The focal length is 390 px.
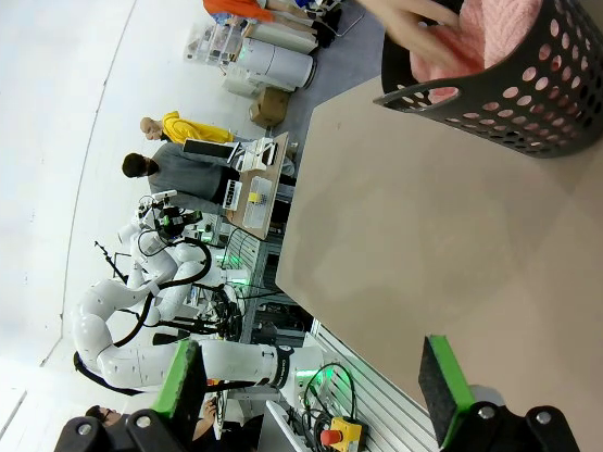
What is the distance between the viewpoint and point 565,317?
34.8 cm

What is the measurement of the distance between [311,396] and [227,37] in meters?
3.78

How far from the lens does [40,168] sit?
349.8 cm

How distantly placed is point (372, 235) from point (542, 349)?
1.455 ft

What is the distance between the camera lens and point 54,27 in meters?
3.30

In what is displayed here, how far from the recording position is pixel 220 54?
152.14 inches

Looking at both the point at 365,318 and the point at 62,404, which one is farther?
the point at 62,404

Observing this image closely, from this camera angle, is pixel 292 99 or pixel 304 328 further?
pixel 292 99

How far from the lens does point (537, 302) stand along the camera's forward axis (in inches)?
15.32

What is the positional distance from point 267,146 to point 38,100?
2.86 m

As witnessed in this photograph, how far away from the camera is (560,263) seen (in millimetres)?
371

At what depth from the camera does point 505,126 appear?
0.34 m

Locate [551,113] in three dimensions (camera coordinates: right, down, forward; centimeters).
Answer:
(23.9, -11.0, 31.4)

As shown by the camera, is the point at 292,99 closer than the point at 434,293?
No

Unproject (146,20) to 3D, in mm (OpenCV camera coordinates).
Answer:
(-1688, -2272, 3672)

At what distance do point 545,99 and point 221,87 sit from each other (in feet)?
13.78

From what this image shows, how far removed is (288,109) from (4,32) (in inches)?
144.17

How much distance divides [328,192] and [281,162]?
1195 millimetres

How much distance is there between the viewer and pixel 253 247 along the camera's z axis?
2283 mm

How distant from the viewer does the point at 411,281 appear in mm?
623

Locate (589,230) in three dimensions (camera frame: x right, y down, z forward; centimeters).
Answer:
(30.7, 0.2, 34.1)

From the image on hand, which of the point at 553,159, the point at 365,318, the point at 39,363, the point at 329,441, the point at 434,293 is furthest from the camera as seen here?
the point at 39,363

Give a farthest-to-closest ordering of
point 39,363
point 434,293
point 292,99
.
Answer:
point 292,99, point 39,363, point 434,293
